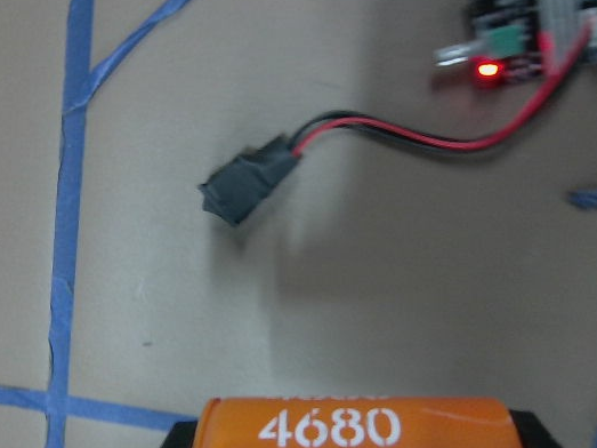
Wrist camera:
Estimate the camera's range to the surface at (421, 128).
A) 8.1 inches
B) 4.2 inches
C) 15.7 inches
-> A)
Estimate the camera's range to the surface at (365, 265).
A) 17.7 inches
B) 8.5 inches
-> B)
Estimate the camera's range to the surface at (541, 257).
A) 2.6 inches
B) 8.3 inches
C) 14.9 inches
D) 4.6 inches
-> B)
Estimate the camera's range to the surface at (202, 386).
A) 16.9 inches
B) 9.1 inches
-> B)
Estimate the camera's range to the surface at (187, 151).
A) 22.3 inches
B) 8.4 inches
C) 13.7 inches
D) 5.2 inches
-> B)
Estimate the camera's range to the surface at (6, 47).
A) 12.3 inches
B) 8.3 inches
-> B)
